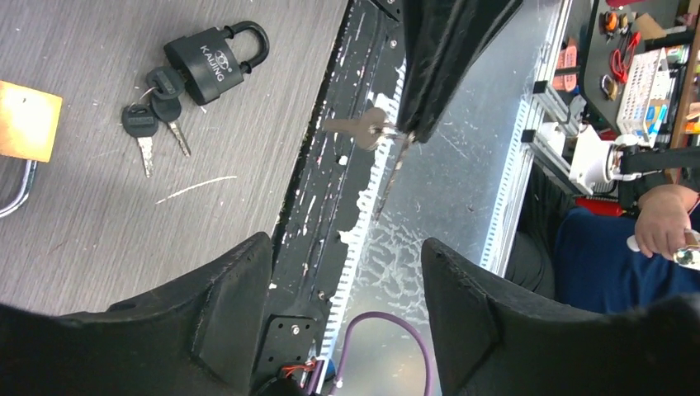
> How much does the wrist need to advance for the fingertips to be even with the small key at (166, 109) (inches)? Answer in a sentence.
Counting only the direction the gripper points, the small key at (166, 109) is ahead of the jaw tips by 7.1in.
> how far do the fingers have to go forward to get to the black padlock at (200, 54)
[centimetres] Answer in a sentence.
The approach depth from the fingertips to the black padlock at (200, 54) is about 21.2cm.
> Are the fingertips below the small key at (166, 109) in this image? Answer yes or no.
Yes.
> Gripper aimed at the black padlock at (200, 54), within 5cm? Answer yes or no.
no
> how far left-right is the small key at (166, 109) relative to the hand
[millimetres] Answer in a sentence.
The horizontal offset in the image from the tool tip to the small key at (166, 109) is 159mm to the left.
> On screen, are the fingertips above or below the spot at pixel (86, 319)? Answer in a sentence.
The fingertips appear above the spot at pixel (86, 319) in the image.
